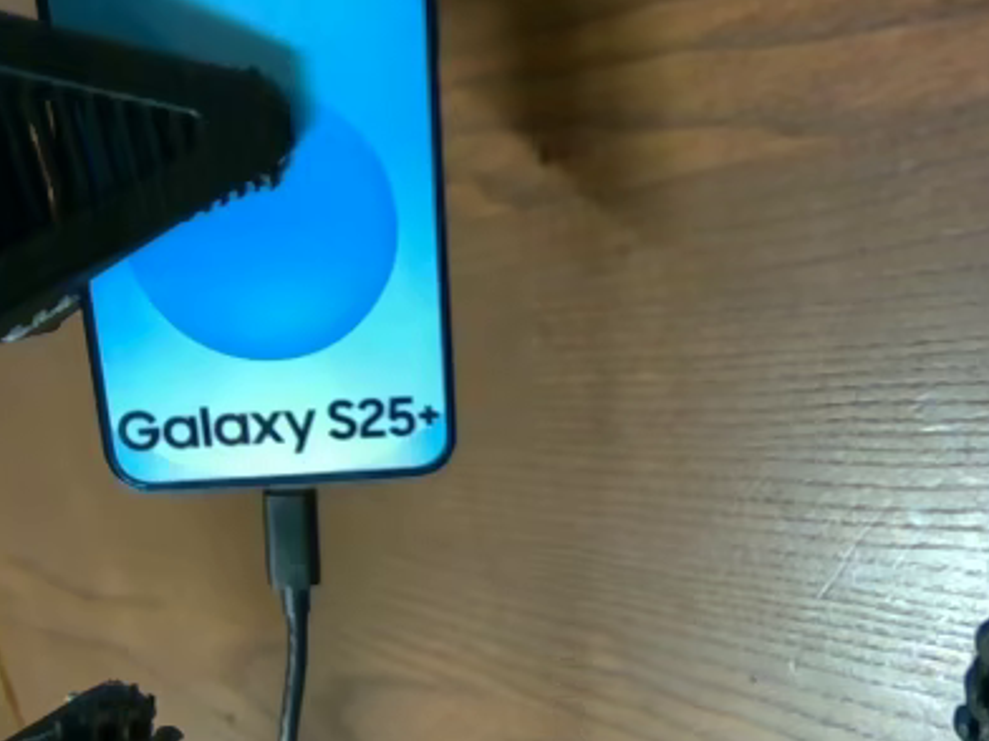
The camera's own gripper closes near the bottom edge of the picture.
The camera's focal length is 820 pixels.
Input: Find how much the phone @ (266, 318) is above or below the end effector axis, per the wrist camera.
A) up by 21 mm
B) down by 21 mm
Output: A) up by 21 mm
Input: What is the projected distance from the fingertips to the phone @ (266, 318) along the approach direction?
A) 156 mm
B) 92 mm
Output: B) 92 mm
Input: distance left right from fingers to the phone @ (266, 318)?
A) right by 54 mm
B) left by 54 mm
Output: B) left by 54 mm
